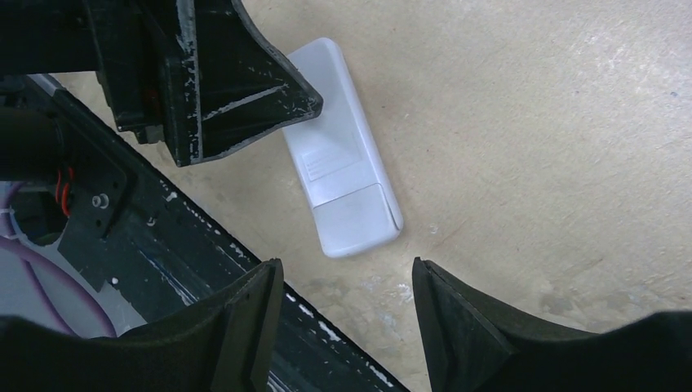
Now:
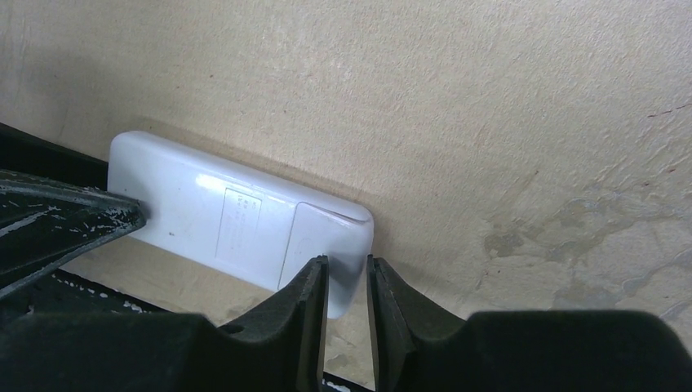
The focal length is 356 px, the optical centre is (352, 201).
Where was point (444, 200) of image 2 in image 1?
[522, 255]
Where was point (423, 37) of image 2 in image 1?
[550, 138]
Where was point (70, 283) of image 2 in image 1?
[195, 213]
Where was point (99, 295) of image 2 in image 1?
[213, 230]
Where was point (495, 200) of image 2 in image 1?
[562, 269]
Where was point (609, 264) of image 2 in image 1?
hidden
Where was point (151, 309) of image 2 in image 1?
[250, 257]
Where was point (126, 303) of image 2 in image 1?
[232, 244]
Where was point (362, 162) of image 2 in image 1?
[471, 206]
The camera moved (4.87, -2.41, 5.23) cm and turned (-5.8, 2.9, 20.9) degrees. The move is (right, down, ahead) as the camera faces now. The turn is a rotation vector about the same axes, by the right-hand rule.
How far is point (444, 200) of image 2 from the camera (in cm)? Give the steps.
Match in image 1: (522, 255)
Lens distortion: small
Corrected for the turn = (522, 255) rotated by (5.8, -2.9, -20.9) degrees = (502, 159)
Parallax in x = 502 - 444 = 58 px
Pixels from centre = 502 - 352 = 150 px
Depth = (focal length · move right - pixels from centre · move ahead) / parallax = (356 · 4.87 - 150 · 5.23) / 58 = (1733.72 - 784.5) / 58 = 949.22 / 58 = 16.4 cm
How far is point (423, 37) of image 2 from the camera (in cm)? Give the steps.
Match in image 1: (550, 138)
Lens distortion: small
Corrected for the turn = (550, 138) rotated by (5.8, -2.9, -20.9) degrees = (492, 38)
Parallax in x = 492 - 423 = 69 px
Pixels from centre = 492 - 352 = 140 px
Depth = (focal length · move right - pixels from centre · move ahead) / parallax = (356 · 4.87 - 140 · 5.23) / 69 = (1733.72 - 732.2) / 69 = 1001.52 / 69 = 14.5 cm
